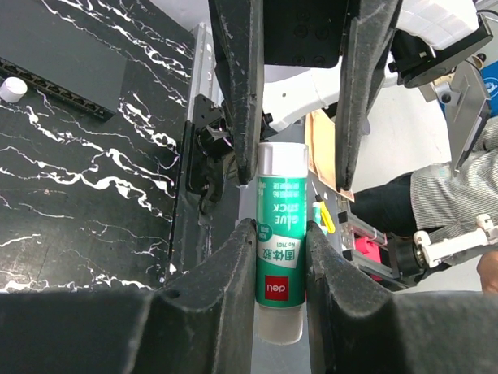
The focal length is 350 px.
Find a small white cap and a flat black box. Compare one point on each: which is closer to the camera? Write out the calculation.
Small white cap: pixel (13, 90), depth: about 37.1 cm
Flat black box: pixel (45, 50), depth: about 41.2 cm
Compare the depths: 37.1 < 41.2
Closer to the camera: small white cap
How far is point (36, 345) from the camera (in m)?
0.030
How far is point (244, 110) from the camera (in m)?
0.118
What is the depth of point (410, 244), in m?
1.116
